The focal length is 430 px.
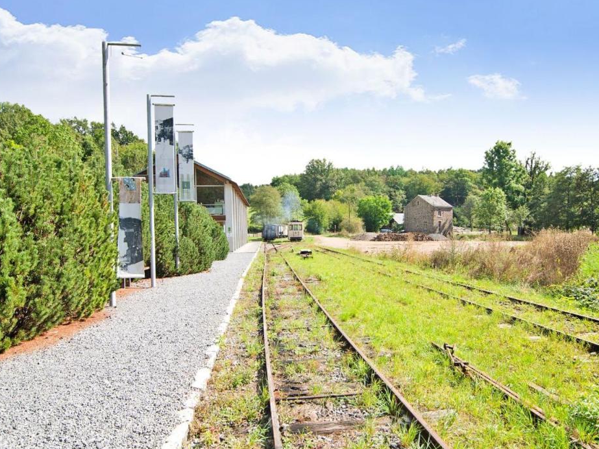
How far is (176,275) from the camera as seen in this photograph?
16884 mm

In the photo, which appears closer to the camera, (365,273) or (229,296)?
(229,296)

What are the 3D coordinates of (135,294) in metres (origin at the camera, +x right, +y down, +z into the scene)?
(-4.67, 2.02, 12.59)

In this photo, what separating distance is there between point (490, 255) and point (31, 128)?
33665 mm

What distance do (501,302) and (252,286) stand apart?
295 inches

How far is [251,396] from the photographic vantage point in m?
4.82

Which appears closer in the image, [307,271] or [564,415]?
[564,415]

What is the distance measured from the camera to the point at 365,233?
6204 cm

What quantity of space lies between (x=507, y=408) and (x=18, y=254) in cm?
665

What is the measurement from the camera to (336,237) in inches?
2563

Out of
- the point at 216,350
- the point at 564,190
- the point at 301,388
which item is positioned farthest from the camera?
the point at 564,190

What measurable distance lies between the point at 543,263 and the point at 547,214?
150 ft

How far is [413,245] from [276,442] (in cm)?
2157

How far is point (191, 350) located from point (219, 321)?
6.88 feet

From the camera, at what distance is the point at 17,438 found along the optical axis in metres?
3.81

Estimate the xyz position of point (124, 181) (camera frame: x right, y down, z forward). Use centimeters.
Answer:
(-434, -106, 1102)

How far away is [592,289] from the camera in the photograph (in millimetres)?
11304

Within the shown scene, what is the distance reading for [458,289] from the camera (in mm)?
11944

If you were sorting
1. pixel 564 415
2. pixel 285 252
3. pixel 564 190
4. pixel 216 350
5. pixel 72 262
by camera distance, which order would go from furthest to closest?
1. pixel 564 190
2. pixel 285 252
3. pixel 72 262
4. pixel 216 350
5. pixel 564 415

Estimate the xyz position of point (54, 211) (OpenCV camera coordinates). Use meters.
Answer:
(-4.21, -0.21, 7.68)

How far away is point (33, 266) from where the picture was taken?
267 inches

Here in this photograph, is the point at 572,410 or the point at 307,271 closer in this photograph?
the point at 572,410

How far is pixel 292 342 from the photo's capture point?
7.01 m
